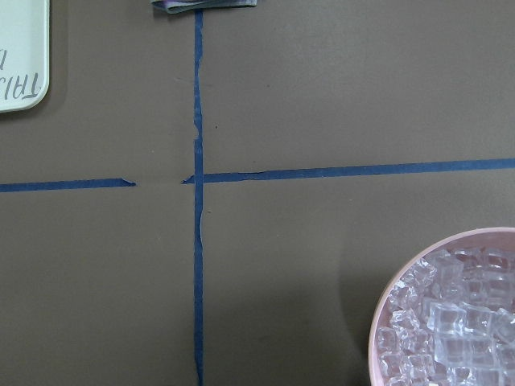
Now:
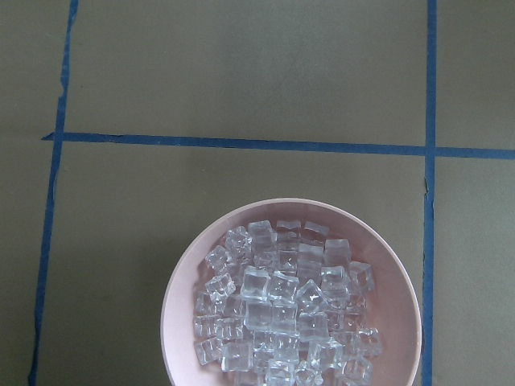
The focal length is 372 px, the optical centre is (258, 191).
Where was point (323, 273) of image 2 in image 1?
out of view
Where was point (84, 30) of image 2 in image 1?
[212, 72]
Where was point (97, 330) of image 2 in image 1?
[261, 372]
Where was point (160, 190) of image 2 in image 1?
[308, 224]
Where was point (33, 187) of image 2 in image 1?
[179, 232]
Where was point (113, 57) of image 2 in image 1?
[244, 95]
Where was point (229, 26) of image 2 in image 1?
[359, 50]
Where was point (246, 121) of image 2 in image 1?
[390, 145]
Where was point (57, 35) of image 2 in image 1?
[185, 79]
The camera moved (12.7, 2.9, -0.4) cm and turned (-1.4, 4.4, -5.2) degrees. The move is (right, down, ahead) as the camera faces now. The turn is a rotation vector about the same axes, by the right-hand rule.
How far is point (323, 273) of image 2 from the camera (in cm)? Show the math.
Match in image 1: out of view, so can't triangulate
Depth ≈ 33.6 cm
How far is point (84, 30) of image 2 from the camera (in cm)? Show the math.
Match in image 1: (212, 72)
Lens distortion: small
Corrected for the turn = (212, 72) rotated by (1.4, -4.4, 5.2) degrees = (194, 55)
Parallax in x = 194 - 84 = 110 px
Pixels from centre = 194 - 258 = -64 px
Depth = (focal length * move right - pixels from centre * move ahead) / parallax = (372 * 12.7 - (-64) * (-0.4)) / 110 = (4724.4 - 25.6) / 110 = 4698.8 / 110 = 42.7 cm
